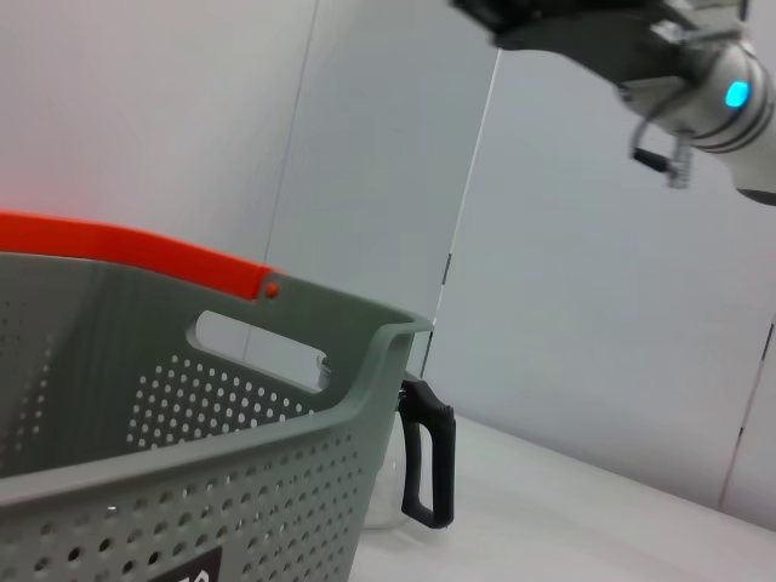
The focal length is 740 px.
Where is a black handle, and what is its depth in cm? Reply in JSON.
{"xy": [421, 406], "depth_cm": 55.4}
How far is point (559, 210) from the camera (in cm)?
91.2
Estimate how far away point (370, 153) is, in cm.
75.9
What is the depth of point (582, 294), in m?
0.901
